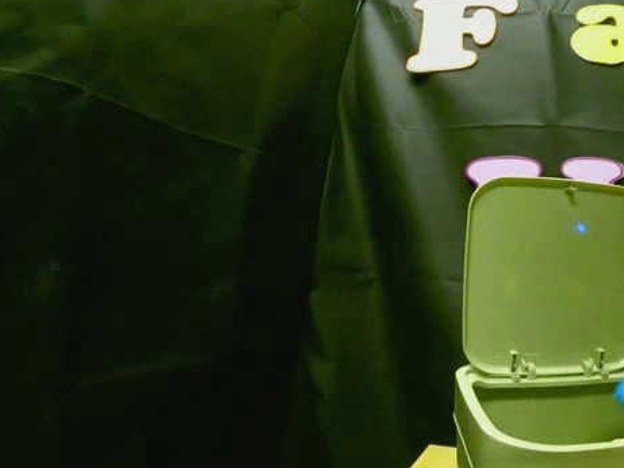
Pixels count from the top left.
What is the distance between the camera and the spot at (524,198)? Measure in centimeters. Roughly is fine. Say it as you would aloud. thirty-three centimetres
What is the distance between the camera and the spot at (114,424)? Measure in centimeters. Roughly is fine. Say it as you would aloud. forty-eight centimetres
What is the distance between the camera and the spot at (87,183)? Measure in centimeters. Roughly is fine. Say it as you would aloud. forty-seven centimetres
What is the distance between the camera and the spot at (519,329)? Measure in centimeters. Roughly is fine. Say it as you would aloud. thirty-four centimetres
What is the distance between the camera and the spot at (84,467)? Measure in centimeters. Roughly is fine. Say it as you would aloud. forty-two centimetres
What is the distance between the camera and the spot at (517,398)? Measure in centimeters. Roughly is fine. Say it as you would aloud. thirty-three centimetres
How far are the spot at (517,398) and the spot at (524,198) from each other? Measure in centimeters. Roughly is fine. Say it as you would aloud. twenty-one centimetres
